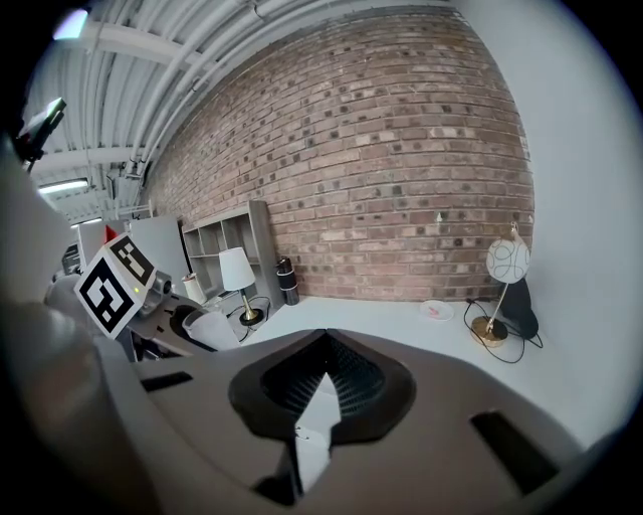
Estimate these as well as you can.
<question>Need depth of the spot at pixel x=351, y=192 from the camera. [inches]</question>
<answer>Approximately 24.8 inches.</answer>
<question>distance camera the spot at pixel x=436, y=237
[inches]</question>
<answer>21.8 inches, roughly.</answer>
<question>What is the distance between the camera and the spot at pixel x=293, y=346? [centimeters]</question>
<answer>Depth: 7.6 centimeters.</answer>
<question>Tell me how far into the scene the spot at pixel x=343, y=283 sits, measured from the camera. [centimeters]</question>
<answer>That's 77.1 centimeters.</answer>
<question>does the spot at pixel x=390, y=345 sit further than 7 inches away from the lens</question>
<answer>nope</answer>
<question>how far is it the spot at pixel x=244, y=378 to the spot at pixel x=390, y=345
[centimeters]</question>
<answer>Looks like 7.3 centimeters.</answer>
